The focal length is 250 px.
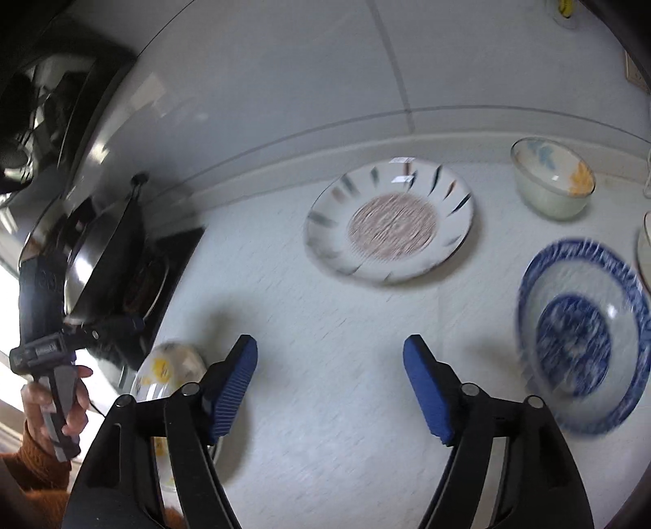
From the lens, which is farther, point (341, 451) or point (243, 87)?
point (243, 87)

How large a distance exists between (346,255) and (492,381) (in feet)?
0.64

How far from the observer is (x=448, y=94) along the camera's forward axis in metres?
0.23

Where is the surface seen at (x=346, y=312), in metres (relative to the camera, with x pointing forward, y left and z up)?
(0.234, -0.019, -0.038)

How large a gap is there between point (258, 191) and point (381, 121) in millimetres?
254

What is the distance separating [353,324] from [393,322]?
0.121ft

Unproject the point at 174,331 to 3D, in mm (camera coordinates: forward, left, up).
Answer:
(322, 232, -91)

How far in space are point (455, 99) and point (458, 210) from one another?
0.532 ft

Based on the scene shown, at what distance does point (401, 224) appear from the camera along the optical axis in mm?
276

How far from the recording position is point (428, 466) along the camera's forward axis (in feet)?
0.42

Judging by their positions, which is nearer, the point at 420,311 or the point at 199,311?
the point at 420,311

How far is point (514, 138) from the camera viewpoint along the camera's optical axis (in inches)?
9.52

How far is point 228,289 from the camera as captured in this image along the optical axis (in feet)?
1.06

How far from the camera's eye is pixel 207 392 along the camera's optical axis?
0.07 m

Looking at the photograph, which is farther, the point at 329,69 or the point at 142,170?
the point at 142,170

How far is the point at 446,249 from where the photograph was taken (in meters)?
0.23

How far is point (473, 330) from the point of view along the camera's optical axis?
0.17 m
